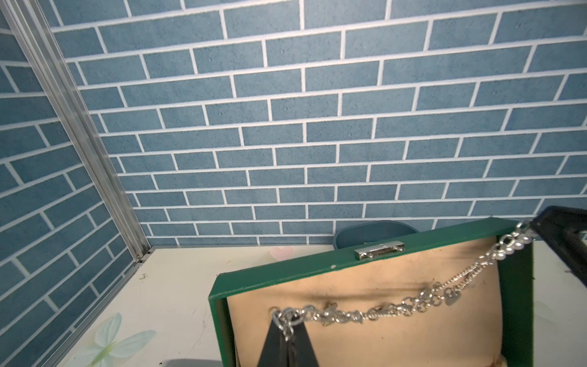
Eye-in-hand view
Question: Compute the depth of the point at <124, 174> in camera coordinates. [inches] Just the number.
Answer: 18.3

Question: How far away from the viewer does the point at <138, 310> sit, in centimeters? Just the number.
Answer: 37.2

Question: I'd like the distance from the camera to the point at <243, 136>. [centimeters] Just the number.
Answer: 39.7

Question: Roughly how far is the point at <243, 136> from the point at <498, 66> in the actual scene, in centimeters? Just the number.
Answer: 43.7

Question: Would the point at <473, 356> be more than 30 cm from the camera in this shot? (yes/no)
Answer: No.

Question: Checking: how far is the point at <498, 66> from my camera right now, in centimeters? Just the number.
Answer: 33.0

